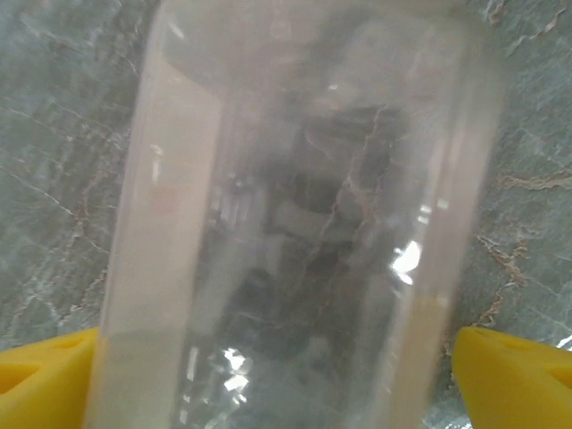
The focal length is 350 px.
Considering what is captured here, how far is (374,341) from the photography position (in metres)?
0.109

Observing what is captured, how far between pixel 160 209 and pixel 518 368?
0.109 m

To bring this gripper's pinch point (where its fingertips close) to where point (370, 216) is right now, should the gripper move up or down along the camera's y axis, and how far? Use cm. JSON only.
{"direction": "up", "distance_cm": 3.4}

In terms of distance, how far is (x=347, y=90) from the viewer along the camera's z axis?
0.370 ft

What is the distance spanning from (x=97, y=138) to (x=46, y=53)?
0.040 meters

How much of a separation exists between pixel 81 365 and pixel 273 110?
88 millimetres

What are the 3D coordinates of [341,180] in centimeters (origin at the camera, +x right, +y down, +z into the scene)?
(1.7, -1.0, 11.2)

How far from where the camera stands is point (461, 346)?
9.0cm

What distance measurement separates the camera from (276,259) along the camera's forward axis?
4.51 inches

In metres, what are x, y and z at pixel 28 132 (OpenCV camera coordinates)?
(-0.098, -0.030, 0.130)

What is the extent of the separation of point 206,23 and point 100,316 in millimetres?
110

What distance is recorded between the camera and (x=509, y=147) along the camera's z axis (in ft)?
0.345

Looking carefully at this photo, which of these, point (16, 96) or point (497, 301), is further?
point (16, 96)

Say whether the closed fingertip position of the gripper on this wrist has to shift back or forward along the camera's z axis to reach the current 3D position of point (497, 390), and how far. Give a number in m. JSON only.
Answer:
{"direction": "back", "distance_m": 0.018}

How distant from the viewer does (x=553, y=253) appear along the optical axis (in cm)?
10.2

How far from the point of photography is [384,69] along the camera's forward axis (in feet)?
0.365

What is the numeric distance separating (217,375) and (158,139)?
0.273 feet

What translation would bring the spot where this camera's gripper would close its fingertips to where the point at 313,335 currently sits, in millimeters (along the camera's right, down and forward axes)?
(7, 5, 19)

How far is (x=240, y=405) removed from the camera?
0.115m

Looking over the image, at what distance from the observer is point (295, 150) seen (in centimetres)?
11.5

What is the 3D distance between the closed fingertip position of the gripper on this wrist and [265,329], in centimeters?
2.3

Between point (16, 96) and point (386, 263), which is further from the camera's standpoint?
point (16, 96)

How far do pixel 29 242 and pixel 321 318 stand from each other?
110 mm

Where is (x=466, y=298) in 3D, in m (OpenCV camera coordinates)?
(0.054, 0.026, 0.106)
